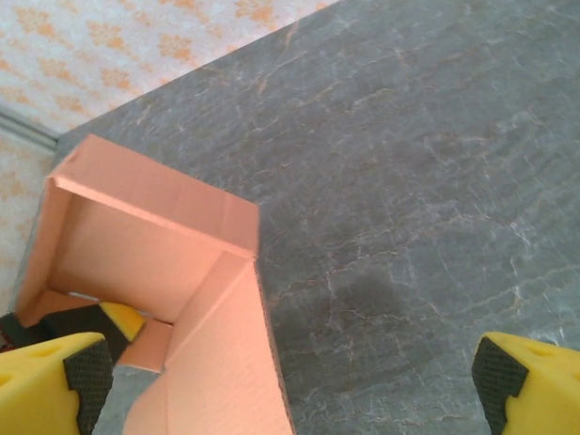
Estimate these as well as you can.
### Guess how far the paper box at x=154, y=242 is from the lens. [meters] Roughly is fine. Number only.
0.24

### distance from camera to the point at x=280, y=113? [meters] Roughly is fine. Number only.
0.41

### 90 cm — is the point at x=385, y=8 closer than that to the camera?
Yes.

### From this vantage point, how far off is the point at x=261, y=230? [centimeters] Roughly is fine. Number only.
37

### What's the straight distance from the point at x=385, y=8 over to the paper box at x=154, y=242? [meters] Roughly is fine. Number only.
0.33

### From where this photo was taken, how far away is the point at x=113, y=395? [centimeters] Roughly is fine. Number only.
41

